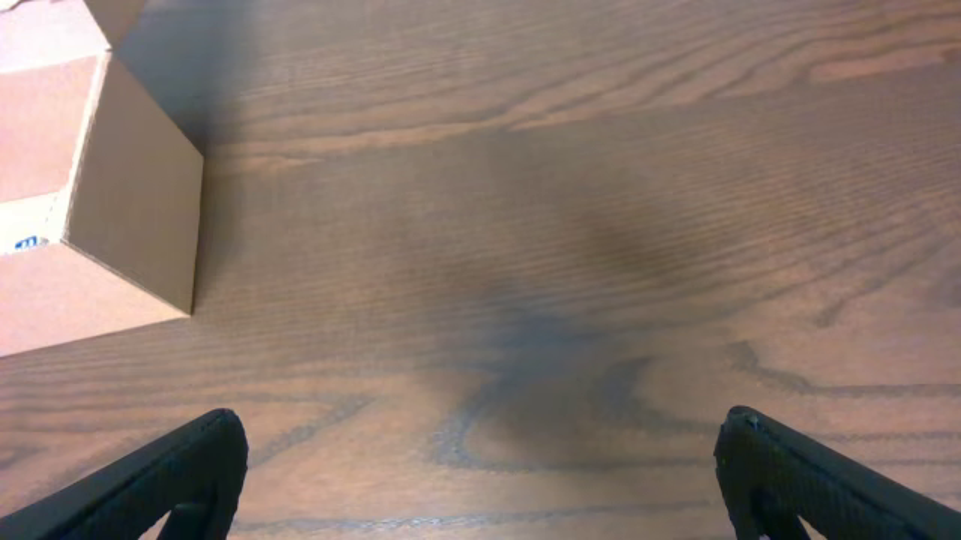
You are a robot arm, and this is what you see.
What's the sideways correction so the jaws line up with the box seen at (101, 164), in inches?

7.9 inches to the left, approximately.

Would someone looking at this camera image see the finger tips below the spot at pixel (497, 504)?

No.

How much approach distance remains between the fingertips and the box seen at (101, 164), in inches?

7.1 inches ahead.

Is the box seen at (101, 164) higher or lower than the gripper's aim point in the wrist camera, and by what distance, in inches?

Looks like 0.6 inches up.

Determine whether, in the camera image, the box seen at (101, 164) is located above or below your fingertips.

In the camera image, the box seen at (101, 164) is above the fingertips.

